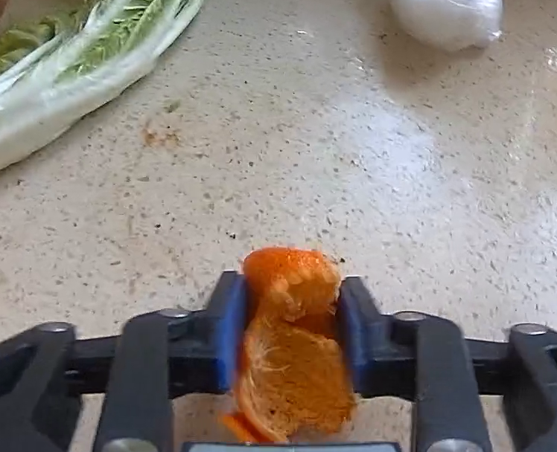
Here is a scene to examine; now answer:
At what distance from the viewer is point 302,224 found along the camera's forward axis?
0.632ft

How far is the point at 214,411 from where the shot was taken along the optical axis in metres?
0.151

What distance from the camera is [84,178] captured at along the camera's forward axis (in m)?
0.202

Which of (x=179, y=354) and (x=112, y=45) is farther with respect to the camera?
(x=112, y=45)

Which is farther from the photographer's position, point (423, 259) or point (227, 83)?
point (227, 83)

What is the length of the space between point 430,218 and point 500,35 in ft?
0.409

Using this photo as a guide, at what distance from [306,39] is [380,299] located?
13.3 centimetres

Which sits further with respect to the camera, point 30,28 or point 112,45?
point 30,28

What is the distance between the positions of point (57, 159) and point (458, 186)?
0.506 feet

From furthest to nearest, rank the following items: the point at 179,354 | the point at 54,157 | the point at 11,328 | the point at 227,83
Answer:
the point at 227,83 > the point at 54,157 > the point at 11,328 > the point at 179,354

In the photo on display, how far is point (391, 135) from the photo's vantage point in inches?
8.50

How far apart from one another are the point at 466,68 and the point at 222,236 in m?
0.138

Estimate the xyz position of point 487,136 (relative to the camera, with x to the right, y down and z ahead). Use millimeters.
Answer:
(86, -35, 216)

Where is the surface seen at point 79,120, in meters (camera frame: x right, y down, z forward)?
(-0.083, -0.042, 0.218)

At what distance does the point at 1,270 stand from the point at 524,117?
217 millimetres

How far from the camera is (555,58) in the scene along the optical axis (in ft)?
0.808

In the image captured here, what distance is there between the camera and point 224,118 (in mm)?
220

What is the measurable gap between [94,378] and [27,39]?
7.76 inches

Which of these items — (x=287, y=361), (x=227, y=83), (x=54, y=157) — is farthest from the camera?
(x=227, y=83)

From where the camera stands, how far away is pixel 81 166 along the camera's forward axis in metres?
0.205

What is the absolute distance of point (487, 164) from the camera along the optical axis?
20.8cm

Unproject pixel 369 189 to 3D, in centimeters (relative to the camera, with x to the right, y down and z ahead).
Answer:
(3.3, -1.3, 20.1)

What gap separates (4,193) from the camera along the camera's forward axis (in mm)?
198
